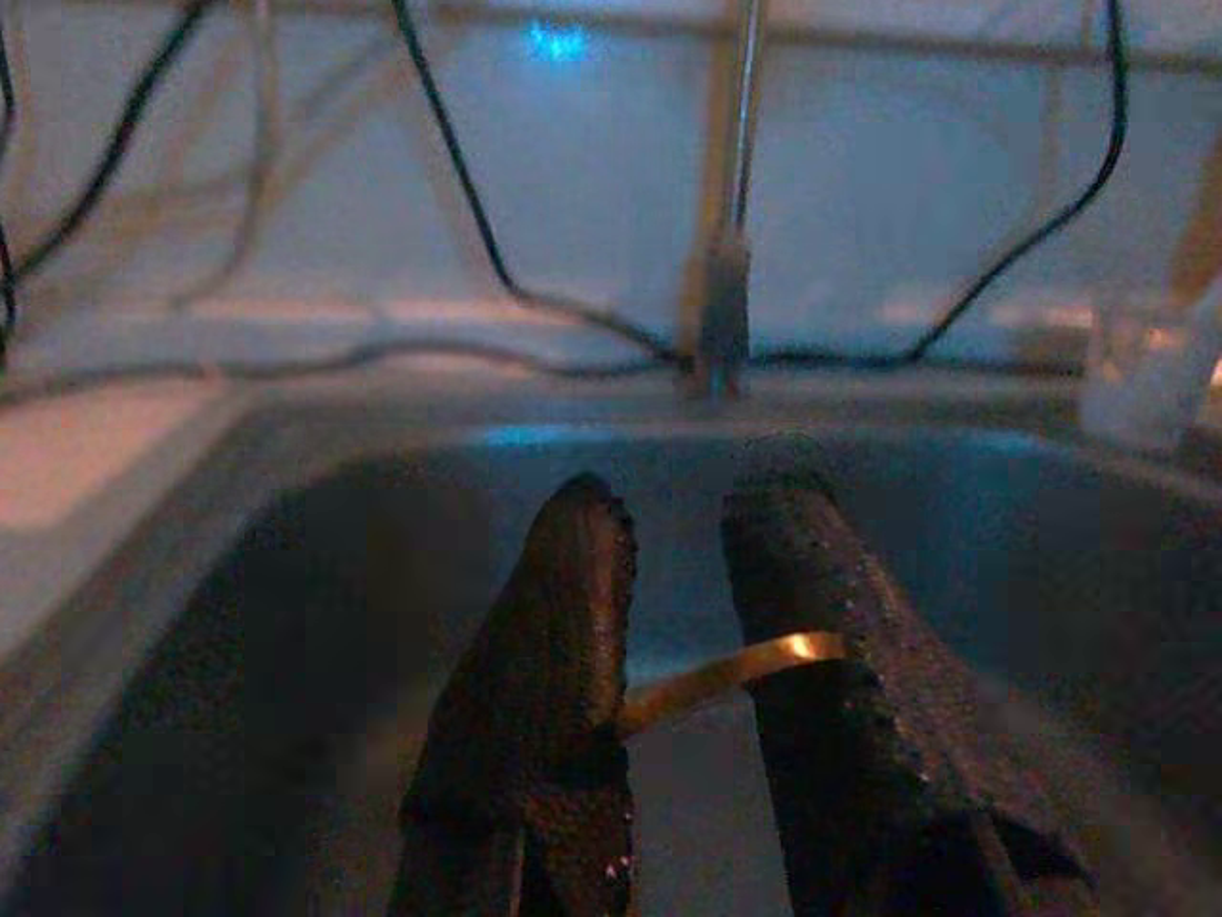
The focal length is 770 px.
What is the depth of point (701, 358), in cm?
43.7
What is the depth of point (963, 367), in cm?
51.6
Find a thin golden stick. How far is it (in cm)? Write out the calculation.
Pixel: (734, 671)
Edge pixels: (619, 716), (843, 634)
Span in pixels = √((843 − 619)² + (716 − 634)²) = 239 px
True span ≈ 2.1 cm
Distance = focal length × true span / span in pixels = 770 × 2.1 / 239 = 6.8 cm
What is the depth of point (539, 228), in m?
0.460
